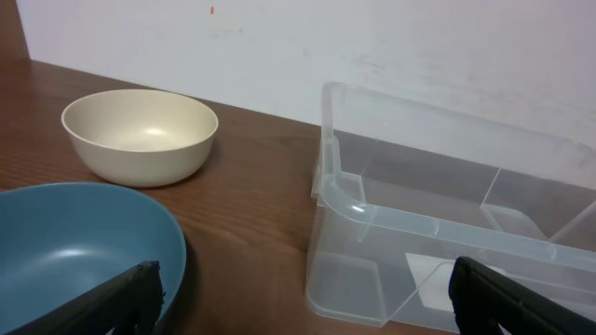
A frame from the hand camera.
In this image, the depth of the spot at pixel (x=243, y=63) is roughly 54.7 cm.
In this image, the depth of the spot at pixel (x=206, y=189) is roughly 37.0 cm.
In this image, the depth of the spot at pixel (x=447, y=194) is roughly 46.5 cm.
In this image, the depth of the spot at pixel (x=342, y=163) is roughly 44.5 cm.
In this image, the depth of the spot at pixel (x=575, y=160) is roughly 41.2 cm.
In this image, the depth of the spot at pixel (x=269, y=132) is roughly 53.6 cm.
